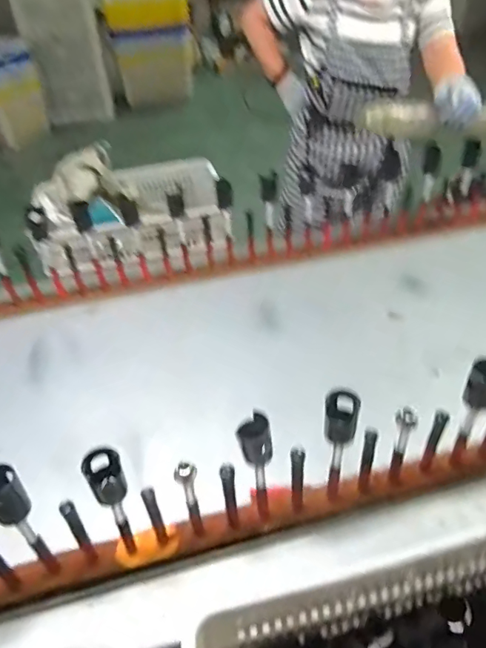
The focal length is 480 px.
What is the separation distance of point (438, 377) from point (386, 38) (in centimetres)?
97.0

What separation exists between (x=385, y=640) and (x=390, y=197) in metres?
0.99

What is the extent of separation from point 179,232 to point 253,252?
196 millimetres

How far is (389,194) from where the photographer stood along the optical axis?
1.25 m

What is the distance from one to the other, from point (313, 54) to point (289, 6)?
0.16 metres

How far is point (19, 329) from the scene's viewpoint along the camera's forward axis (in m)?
1.11

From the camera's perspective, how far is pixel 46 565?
0.68 meters

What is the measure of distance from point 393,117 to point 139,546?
101.0cm

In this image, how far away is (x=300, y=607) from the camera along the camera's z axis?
620mm

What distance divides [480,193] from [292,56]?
0.70 meters

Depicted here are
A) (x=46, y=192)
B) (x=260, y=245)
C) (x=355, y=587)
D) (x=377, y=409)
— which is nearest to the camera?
(x=355, y=587)

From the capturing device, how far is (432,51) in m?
1.34

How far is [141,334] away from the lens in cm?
108.7

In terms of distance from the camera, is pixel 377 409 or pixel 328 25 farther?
pixel 328 25

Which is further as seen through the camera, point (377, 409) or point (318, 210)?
point (318, 210)

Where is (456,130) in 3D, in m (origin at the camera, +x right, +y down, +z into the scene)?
(0.516, -0.468, 1.156)

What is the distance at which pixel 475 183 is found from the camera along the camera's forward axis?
1.31m

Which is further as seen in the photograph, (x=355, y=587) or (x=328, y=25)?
(x=328, y=25)

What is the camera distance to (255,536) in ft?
2.33

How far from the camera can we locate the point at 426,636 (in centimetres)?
67.2

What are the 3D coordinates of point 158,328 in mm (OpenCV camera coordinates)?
(-191, 9, 1089)

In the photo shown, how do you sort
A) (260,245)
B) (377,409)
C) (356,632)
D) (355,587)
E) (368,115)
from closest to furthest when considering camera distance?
(355,587), (356,632), (377,409), (368,115), (260,245)

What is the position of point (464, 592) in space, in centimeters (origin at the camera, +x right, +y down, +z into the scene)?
(33.5, 40.5, 72.2)
